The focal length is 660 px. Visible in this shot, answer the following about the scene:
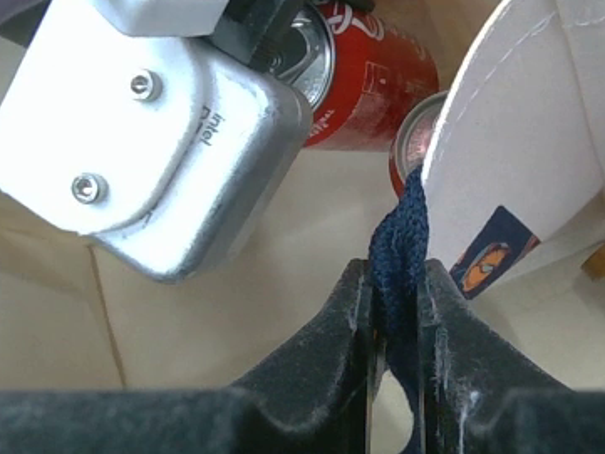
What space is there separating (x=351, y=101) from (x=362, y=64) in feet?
0.05

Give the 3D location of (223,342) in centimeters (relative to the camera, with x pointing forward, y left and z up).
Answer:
(42.0, 4.7, -7.1)

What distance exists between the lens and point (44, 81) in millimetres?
118

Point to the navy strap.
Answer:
[401, 230]

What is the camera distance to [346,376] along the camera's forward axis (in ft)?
0.28

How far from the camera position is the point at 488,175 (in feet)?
0.57

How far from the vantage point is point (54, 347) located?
389 mm

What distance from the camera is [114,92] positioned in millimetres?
114

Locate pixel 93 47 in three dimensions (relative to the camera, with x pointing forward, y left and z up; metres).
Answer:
(0.115, 0.035, 0.030)

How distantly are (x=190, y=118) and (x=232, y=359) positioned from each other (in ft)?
1.06

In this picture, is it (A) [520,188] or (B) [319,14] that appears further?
(B) [319,14]

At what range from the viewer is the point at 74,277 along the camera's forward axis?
0.43 metres

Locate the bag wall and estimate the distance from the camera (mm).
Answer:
(558, 76), 171 mm

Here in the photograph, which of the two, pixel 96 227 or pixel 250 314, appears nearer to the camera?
pixel 96 227

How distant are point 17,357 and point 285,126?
0.29 meters

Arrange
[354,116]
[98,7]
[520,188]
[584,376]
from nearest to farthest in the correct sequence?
[98,7] → [520,188] → [354,116] → [584,376]

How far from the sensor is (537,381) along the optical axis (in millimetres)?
78

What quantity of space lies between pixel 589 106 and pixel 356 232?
21.6 cm

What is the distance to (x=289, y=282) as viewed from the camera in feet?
1.35
